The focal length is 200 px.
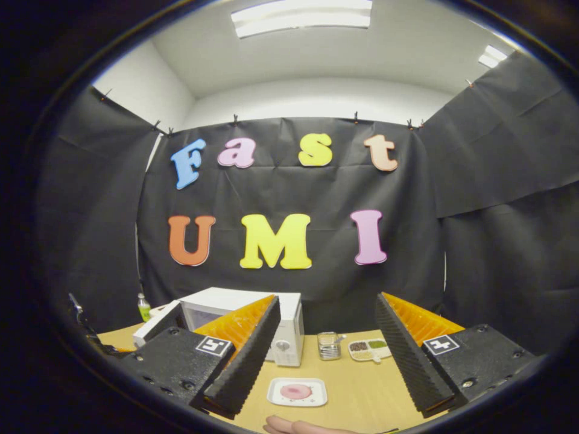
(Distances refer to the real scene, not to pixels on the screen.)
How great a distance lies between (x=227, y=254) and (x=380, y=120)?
137.2cm

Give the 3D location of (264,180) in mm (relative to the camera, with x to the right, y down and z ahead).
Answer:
(-140, -224, 1036)

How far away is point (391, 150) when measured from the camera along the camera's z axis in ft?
3.311

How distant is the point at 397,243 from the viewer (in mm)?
900

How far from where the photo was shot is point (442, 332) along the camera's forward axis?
6.3 centimetres

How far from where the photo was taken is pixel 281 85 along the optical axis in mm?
1657

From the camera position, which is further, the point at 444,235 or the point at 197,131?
the point at 197,131

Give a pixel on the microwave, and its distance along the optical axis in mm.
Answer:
(289, 325), 482 mm

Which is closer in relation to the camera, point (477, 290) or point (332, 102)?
point (477, 290)

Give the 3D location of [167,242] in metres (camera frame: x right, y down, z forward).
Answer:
(-0.719, 0.155, 0.965)

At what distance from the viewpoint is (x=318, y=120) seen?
3.616ft

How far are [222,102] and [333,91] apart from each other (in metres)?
1.185

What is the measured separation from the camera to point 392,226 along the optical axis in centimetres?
90.3

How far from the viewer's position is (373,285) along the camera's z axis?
86.2 cm

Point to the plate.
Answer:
(296,392)

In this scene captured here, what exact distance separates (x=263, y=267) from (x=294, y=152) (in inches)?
28.77

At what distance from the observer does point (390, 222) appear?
0.903m

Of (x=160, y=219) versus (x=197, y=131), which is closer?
(x=160, y=219)

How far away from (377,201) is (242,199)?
2.357 feet
